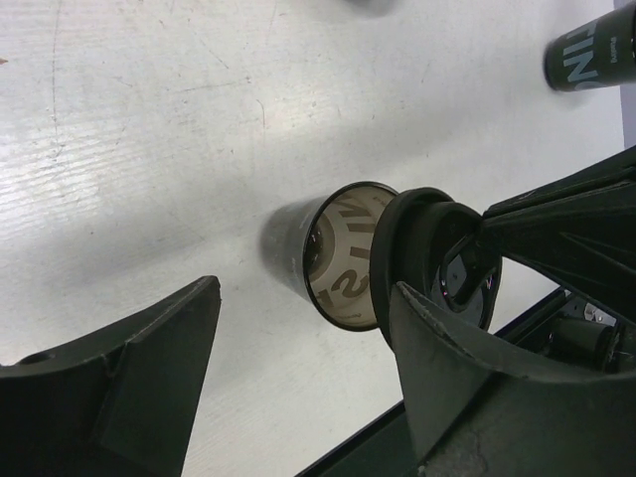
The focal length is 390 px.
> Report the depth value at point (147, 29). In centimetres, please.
approximately 24.6 cm
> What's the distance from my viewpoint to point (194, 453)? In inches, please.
approximately 11.1 in
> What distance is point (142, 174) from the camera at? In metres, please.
approximately 0.251 m
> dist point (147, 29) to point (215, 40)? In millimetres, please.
approximately 44 mm
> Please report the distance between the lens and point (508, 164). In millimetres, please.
approximately 440 mm
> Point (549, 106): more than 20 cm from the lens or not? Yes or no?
yes
